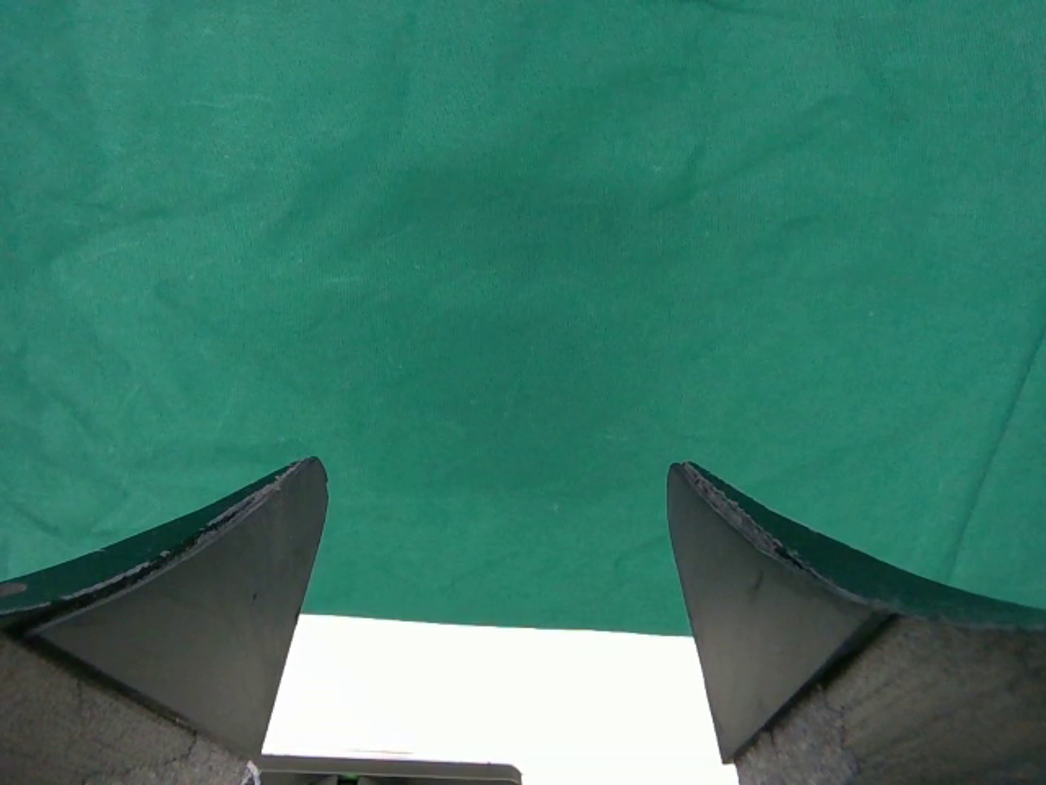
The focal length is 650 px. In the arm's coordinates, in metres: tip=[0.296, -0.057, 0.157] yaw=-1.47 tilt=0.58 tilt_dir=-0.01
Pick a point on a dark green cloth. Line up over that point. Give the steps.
Dark green cloth: at (502, 260)
Where the gripper would land: (490, 341)
Gap right in the picture ≈ 0.005 m
Gap up in the picture ≈ 0.036 m
Picture right, in the arm's axes = (cos(yaw), sin(yaw)) = (cos(-1.47), sin(-1.47)) = (0.101, -0.995)
Picture up, in the arm's axes = (-sin(yaw), cos(yaw)) = (0.995, 0.101)
Move = gap right × picture right + gap up × picture up = 0.005 × (0.101, -0.995) + 0.036 × (0.995, 0.101) = (0.036, -0.001) m
Target = tip + move = (0.296, -0.057) + (0.036, -0.001) = (0.332, -0.058) m
Length of the move = √(0.036² + (-0.001)²) = 0.036 m
Lined up before the move (within 0.02 m)? 0.036 ≥ 0.02, so no
